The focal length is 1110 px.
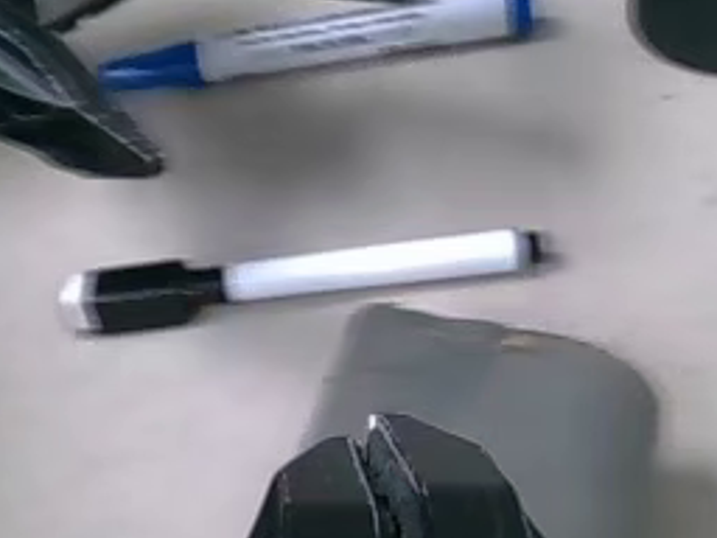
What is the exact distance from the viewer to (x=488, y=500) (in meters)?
0.076

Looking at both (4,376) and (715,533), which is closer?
(715,533)

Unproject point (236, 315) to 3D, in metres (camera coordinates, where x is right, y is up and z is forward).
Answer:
(-0.028, -0.011, 0.251)

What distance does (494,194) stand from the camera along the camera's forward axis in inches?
10.52

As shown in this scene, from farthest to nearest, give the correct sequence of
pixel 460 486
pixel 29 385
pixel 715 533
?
pixel 29 385, pixel 715 533, pixel 460 486

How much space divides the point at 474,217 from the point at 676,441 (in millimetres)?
78

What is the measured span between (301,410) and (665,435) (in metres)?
0.071

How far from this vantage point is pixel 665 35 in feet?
0.980

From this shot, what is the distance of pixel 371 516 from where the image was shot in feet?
0.247

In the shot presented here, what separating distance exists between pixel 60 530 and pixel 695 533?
119mm

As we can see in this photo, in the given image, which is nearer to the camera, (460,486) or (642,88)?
(460,486)

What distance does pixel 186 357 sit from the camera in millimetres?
243

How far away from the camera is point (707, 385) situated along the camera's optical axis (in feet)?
0.703

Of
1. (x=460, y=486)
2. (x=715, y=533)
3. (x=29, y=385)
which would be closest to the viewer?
(x=460, y=486)

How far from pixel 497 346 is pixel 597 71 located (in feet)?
0.411

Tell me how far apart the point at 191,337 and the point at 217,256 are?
0.088ft

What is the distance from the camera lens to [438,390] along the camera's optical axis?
19.2cm

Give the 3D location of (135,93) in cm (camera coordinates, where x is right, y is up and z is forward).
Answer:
(-6.5, 5.0, 32.5)

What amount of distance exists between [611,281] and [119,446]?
10.9cm

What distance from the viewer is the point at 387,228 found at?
0.264 metres

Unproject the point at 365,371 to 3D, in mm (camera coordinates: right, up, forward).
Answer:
(1, -19, 201)

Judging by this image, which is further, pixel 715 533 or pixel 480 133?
pixel 480 133

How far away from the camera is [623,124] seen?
0.280 m
